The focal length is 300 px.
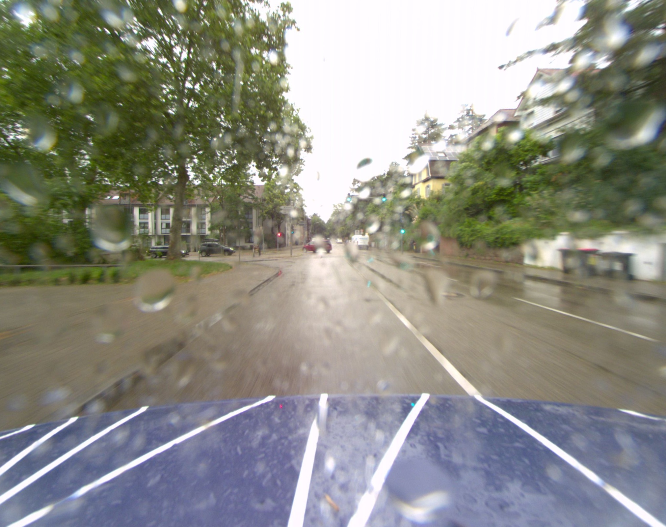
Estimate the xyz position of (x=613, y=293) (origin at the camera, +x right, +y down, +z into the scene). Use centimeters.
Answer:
(817, 86, 906)

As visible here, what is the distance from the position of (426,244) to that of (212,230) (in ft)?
120

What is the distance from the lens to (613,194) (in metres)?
11.4

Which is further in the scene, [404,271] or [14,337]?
[404,271]

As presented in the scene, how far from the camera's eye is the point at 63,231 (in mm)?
14862

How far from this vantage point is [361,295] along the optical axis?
8.56 metres

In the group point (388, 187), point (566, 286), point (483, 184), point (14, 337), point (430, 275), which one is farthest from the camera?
point (388, 187)

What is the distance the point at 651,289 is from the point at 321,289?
10680 millimetres

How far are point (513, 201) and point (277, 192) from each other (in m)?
39.9

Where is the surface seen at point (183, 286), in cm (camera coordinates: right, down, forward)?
(-520, 77, 1034)

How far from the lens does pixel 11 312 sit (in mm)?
6660

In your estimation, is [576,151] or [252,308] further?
[576,151]

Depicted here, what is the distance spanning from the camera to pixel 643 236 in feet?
33.8

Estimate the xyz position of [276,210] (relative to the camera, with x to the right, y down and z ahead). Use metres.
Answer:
(-10.57, -9.86, 54.59)

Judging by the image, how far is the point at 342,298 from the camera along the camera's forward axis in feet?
27.2

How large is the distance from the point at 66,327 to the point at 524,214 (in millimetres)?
25019

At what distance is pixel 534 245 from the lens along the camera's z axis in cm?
1531

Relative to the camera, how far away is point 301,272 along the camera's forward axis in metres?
15.5

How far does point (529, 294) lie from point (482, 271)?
97.6 inches

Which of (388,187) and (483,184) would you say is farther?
(388,187)

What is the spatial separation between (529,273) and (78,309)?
59.7 ft

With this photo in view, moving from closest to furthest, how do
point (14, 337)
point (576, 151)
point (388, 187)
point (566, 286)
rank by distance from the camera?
point (14, 337), point (566, 286), point (576, 151), point (388, 187)

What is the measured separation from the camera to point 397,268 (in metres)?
16.3
